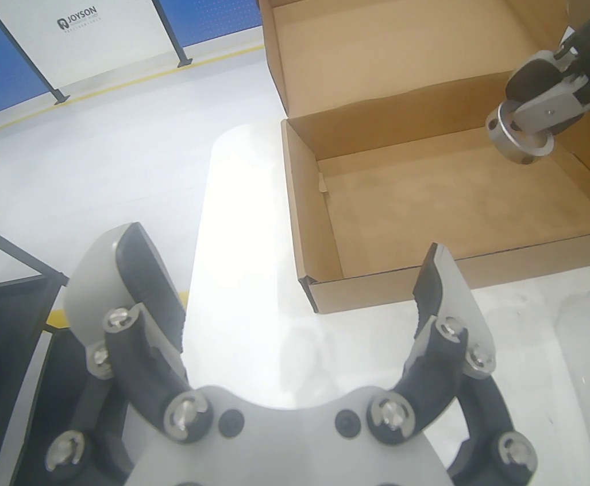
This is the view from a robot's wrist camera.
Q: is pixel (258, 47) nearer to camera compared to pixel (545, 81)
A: nope
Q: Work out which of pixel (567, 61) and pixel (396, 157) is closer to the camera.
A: pixel (567, 61)
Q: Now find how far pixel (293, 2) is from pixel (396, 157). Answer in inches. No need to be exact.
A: approximately 11 in
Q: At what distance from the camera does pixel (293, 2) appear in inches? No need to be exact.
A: approximately 15 in
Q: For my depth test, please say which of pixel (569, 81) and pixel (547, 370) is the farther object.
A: pixel (547, 370)
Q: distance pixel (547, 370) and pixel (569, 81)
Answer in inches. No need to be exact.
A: approximately 8 in
